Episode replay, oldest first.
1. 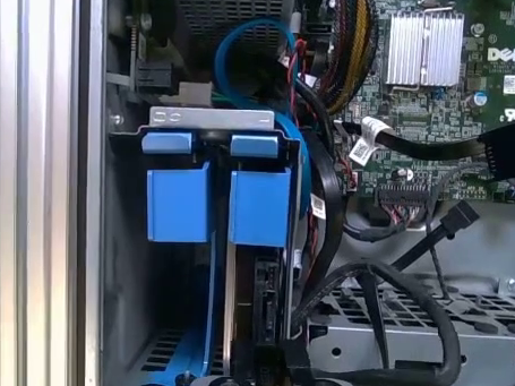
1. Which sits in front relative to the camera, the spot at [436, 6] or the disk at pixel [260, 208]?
the disk at pixel [260, 208]
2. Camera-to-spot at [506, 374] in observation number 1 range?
21.7 cm
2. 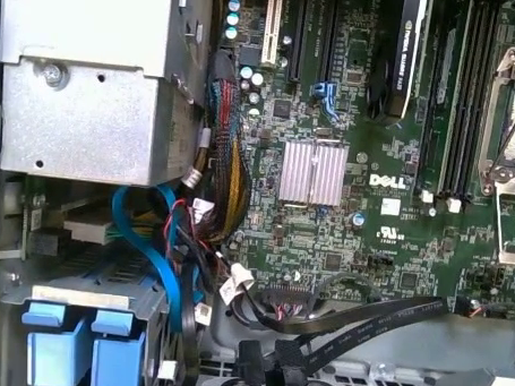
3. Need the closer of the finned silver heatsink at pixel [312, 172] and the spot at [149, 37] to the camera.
the spot at [149, 37]
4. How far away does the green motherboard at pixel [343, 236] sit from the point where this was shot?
32.9 cm
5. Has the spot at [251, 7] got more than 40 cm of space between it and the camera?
no
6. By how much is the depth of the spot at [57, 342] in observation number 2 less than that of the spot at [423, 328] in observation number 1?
3.2 cm
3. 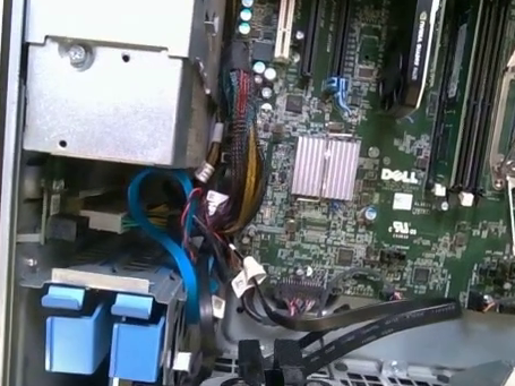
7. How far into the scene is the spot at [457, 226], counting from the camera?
33.2 cm
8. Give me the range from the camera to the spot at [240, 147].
24.8 cm
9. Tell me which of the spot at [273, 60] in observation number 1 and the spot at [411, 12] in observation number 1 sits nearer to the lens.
the spot at [273, 60] in observation number 1
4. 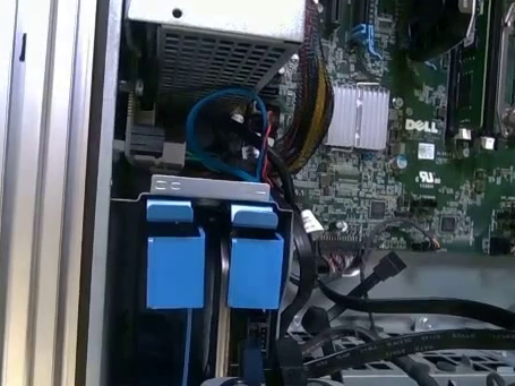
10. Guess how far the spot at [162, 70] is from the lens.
19.8 cm
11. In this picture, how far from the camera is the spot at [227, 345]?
16.9 cm
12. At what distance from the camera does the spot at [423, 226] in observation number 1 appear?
29.6 cm
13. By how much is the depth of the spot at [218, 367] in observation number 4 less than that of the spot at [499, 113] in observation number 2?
15.4 cm
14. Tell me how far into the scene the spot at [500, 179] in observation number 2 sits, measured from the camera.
32.3 cm
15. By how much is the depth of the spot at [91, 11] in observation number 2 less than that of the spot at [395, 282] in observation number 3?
16.2 cm
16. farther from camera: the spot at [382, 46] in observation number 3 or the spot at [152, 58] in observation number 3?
the spot at [382, 46] in observation number 3
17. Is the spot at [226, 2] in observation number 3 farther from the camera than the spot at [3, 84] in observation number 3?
yes
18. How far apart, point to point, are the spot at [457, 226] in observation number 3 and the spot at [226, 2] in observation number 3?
22.5 cm
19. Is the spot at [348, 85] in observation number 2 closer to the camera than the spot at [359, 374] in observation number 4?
no
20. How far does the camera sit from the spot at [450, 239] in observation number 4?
34.1 cm
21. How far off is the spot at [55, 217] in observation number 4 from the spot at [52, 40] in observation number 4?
12.0 cm
